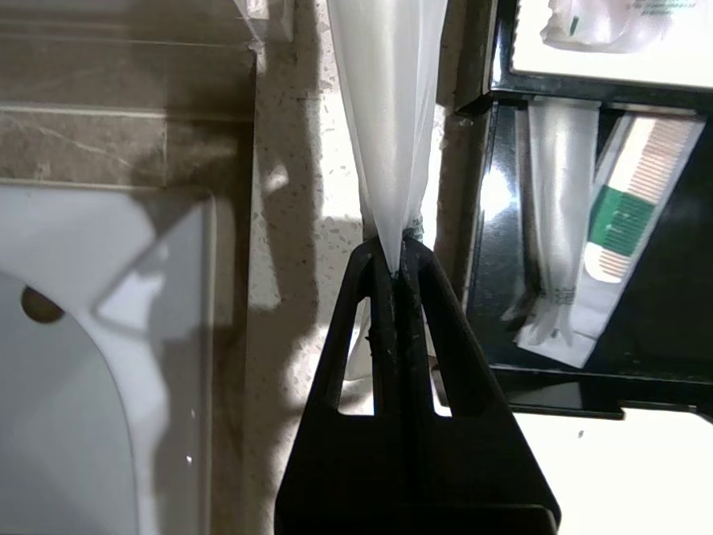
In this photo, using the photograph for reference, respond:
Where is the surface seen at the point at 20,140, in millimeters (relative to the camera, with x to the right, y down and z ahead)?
(-340, -128, 519)

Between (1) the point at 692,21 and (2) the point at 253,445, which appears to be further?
(2) the point at 253,445

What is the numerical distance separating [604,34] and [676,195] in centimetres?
10.9

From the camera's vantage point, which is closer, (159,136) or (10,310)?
(159,136)

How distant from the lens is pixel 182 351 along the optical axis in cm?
51.9

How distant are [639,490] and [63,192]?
53.3 cm

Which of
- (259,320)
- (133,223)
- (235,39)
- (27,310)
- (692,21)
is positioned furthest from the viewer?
(27,310)

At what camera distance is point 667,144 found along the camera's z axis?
0.841 feet

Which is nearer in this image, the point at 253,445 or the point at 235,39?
the point at 235,39

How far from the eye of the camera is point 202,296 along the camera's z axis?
513mm

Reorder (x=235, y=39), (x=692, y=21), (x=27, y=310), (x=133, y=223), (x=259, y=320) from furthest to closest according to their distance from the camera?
(x=27, y=310), (x=133, y=223), (x=259, y=320), (x=235, y=39), (x=692, y=21)

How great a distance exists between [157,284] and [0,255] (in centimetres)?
15.8

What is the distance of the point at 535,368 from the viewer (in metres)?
0.281

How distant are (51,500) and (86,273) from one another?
0.656m

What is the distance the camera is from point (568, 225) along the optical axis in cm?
26.2

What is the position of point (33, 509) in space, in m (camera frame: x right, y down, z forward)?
(-0.591, 0.442, 0.922)

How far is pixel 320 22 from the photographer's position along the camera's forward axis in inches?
10.36

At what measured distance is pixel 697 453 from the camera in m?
0.299

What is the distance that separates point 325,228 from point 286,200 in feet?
0.083

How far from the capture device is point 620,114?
255 millimetres

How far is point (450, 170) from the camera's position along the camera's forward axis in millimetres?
274

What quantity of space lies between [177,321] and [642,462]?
1.348ft

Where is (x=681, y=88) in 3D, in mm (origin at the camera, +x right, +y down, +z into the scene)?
(128, -70, 208)
